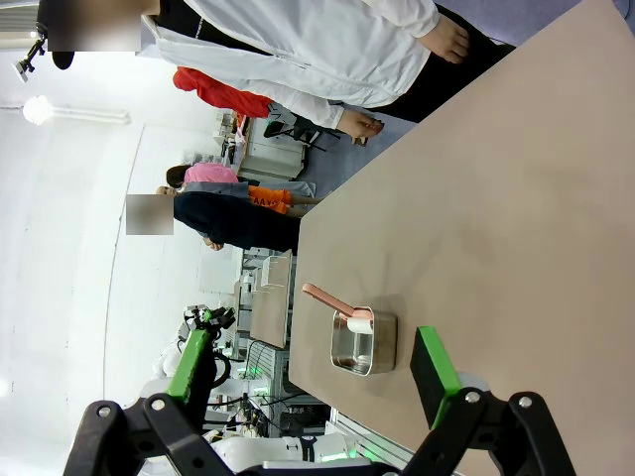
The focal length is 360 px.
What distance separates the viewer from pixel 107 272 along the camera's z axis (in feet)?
13.041

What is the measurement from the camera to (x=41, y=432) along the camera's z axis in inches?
127.73

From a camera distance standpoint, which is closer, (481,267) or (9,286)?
(481,267)

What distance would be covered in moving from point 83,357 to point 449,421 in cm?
486.0

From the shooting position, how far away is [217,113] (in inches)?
176.45

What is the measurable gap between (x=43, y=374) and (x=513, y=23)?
221.28 inches

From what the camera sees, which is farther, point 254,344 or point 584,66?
point 254,344

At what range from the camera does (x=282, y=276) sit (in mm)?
2085

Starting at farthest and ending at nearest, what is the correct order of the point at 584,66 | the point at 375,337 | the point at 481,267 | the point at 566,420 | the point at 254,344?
the point at 254,344, the point at 375,337, the point at 481,267, the point at 584,66, the point at 566,420

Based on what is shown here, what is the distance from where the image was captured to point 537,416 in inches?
3.76

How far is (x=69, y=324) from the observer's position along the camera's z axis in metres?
3.675

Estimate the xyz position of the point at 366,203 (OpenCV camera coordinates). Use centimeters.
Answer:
(11.1, -9.6, 83.0)

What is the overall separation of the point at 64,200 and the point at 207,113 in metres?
2.238

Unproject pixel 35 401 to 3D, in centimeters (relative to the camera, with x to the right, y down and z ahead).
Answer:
(-367.7, 202.4, 329.7)

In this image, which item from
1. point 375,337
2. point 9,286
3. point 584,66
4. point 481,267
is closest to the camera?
point 584,66

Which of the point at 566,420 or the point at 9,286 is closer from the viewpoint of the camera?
the point at 566,420

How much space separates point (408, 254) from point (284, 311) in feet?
4.894

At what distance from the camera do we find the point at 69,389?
11.614 ft

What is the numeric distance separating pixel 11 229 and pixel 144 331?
229.7cm

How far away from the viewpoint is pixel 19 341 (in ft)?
10.922

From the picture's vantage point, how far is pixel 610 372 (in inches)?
9.95

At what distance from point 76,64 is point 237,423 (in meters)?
4.261

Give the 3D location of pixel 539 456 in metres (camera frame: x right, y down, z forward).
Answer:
(0.066, 0.063, 0.080)
